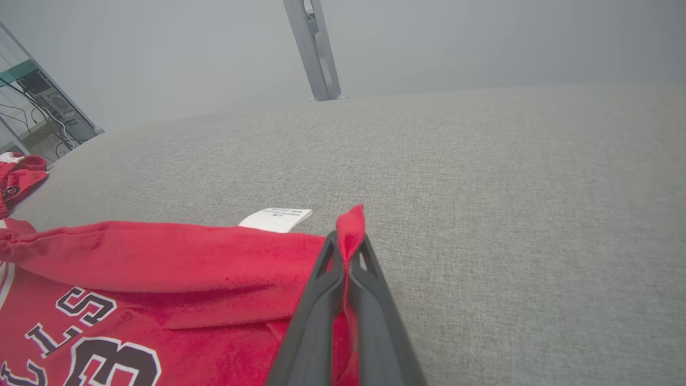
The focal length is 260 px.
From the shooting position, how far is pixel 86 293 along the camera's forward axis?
0.194m

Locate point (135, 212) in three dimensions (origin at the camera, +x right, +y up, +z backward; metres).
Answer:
(-0.219, -0.021, -0.275)

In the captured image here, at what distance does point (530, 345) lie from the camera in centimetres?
12.2

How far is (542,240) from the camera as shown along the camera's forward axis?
0.506 feet

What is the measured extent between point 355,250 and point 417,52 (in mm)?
556

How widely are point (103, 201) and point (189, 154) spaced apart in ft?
0.367

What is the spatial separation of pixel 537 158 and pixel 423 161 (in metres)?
0.084

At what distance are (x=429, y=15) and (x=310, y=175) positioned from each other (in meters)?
0.433

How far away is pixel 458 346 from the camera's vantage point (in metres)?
0.129

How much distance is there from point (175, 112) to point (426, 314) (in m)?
0.981

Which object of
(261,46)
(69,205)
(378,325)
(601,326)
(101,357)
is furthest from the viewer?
(261,46)

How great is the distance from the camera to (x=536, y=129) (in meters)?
0.225

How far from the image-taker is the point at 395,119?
28.6 cm

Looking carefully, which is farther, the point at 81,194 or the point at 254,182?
the point at 81,194

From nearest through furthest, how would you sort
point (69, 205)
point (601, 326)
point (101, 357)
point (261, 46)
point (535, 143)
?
point (601, 326) < point (101, 357) < point (535, 143) < point (69, 205) < point (261, 46)

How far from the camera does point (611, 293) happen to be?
127 millimetres

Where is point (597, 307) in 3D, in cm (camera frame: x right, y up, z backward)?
(12.6, -5.7, -12.5)

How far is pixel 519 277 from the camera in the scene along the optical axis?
5.64 inches

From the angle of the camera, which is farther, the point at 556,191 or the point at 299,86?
the point at 299,86

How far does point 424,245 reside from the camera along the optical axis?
0.551ft

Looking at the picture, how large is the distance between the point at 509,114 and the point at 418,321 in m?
0.217

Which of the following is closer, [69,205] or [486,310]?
[486,310]

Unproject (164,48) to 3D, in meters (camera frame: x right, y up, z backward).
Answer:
(-0.473, 0.383, -0.688)
